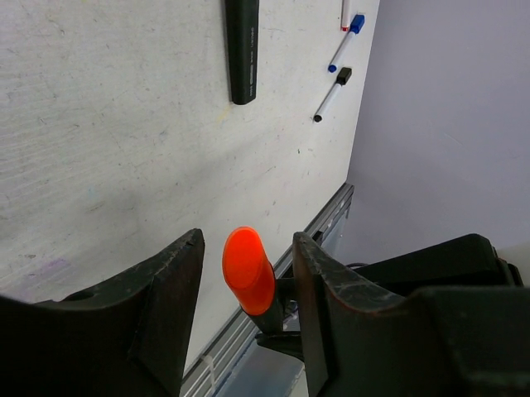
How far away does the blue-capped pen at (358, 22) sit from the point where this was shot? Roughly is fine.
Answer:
43 centimeters
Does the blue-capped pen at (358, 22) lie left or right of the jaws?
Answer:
Right
